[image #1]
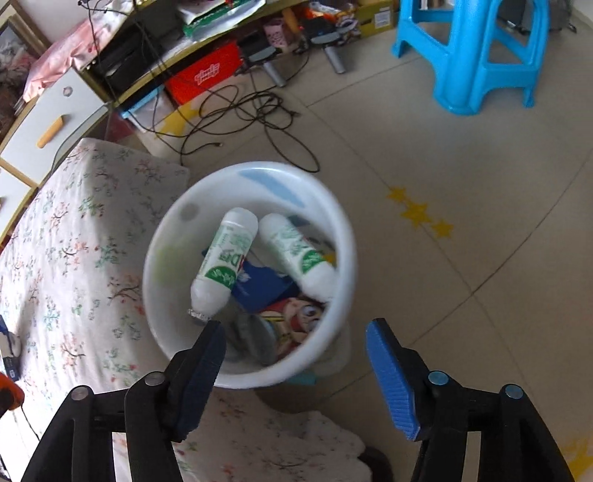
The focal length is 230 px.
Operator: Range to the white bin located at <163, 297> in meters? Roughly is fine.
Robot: 0.20
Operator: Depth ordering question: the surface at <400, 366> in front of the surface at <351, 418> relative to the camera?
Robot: yes
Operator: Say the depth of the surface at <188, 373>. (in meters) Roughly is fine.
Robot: 0.07
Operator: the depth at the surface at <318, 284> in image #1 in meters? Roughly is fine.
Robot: 0.21
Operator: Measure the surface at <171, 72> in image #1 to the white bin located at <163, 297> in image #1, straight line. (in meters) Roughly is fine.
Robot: 0.65
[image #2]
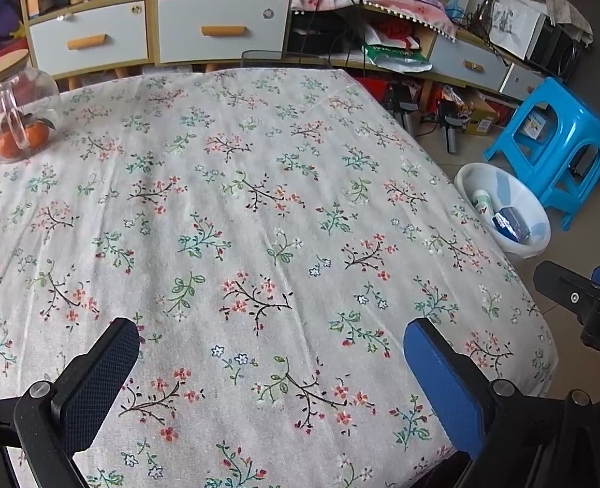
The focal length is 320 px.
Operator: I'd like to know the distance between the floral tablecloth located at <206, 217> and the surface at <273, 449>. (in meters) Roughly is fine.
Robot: 0.19
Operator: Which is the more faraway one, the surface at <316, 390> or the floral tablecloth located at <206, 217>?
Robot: floral tablecloth located at <206, 217>
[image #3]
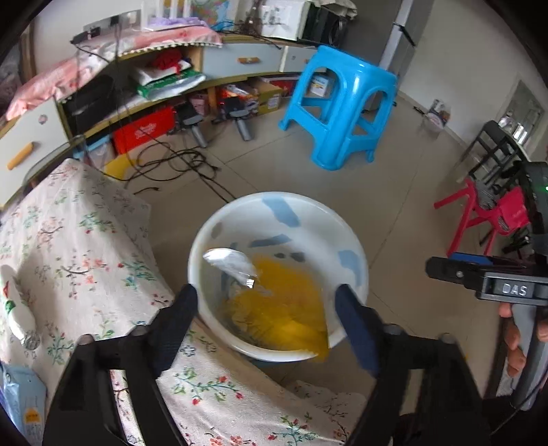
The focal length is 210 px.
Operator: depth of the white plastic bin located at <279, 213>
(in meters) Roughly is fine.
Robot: 0.26
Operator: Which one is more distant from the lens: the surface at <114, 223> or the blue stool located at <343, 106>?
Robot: blue stool located at <343, 106>
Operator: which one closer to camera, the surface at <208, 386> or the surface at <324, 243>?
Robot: surface at <208, 386>
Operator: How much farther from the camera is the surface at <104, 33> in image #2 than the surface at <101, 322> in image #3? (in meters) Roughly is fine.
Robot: 0.45
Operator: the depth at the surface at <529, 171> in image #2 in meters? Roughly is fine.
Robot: 0.84
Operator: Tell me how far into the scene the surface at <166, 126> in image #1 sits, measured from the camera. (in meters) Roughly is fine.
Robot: 0.62
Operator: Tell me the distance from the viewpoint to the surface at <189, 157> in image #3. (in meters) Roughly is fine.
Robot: 0.67
